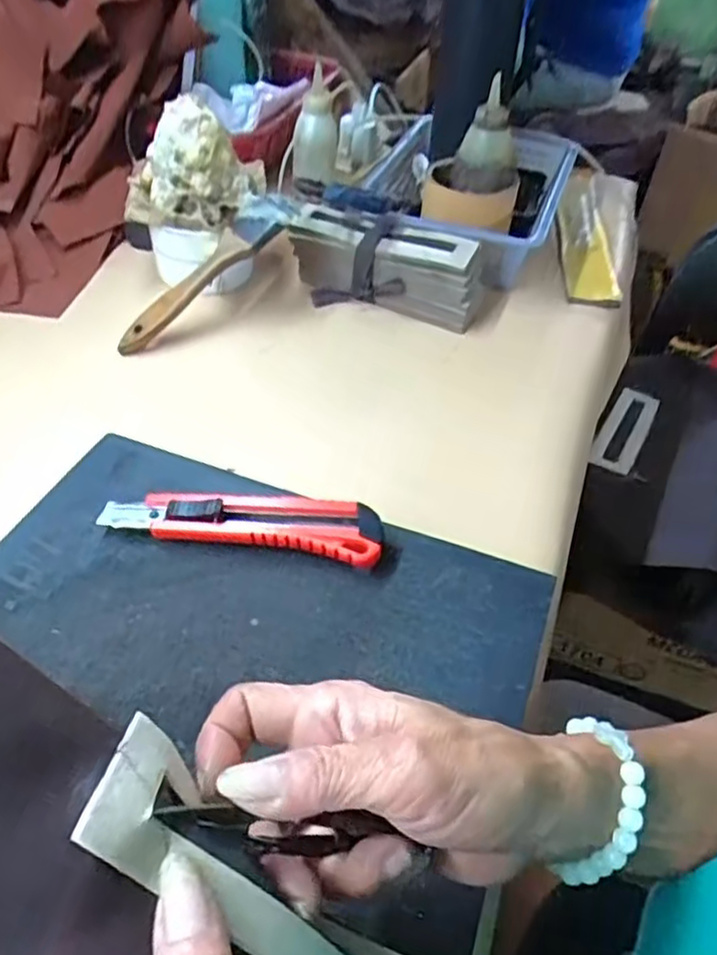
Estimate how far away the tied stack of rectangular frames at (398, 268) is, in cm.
58.0
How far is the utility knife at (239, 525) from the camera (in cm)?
38.6
